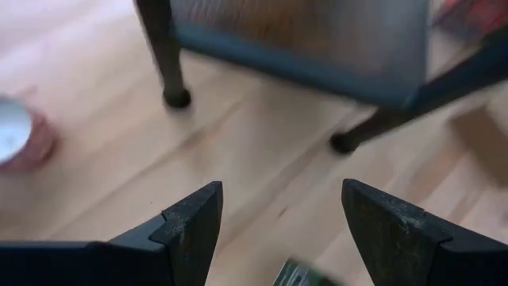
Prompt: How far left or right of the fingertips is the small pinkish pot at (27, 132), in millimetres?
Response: 191 millimetres to the left or so.

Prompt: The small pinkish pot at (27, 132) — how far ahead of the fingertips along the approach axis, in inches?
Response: Roughly 3.7 inches ahead of the tips.

